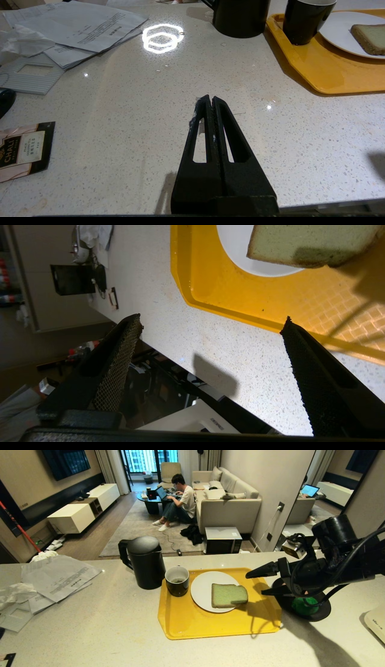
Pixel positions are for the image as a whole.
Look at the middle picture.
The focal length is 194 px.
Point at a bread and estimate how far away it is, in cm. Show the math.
Position in the image: (310, 243)
Endpoints: (248, 246), (370, 246)
Span in the image = 370 - 248 = 122 px
Real span ~ 13.0 cm
Depth = focal length * real span / span in the image = 194 * 13.0 / 122 = 20.7 cm
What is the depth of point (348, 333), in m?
0.223
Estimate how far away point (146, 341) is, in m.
0.653
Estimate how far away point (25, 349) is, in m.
2.073
